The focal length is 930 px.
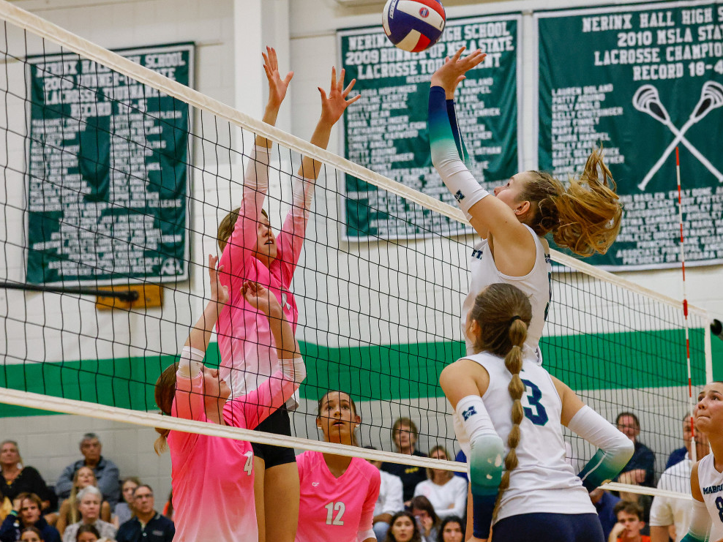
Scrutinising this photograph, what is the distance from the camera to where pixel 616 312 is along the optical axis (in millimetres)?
10303

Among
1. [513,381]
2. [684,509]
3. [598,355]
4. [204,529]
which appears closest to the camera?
[513,381]

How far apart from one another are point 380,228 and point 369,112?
1.59 m

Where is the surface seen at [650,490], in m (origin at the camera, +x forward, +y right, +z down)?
(6.09, 1.91, 1.45)

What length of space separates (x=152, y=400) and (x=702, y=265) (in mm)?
6935

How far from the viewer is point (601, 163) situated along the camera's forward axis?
4123mm

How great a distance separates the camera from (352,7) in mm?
12143

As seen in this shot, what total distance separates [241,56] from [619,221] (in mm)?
8328

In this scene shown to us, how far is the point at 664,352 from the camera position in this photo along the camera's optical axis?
1032 centimetres

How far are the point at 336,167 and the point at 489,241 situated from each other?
1.42m

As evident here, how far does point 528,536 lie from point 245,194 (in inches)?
93.8

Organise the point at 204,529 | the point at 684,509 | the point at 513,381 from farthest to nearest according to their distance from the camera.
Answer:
the point at 684,509
the point at 204,529
the point at 513,381

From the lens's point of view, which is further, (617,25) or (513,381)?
(617,25)

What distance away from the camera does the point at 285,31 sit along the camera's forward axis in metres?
12.1

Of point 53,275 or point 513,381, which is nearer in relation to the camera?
point 513,381

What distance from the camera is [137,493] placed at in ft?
32.9

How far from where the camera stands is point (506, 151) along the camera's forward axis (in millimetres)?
11298

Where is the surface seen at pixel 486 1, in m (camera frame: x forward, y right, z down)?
(11.77, 1.59, -3.44)

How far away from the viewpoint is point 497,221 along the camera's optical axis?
360cm

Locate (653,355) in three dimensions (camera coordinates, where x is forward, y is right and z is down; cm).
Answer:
(1020, 324, 94)

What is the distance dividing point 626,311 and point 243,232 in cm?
667

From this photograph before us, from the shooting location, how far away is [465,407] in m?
3.04
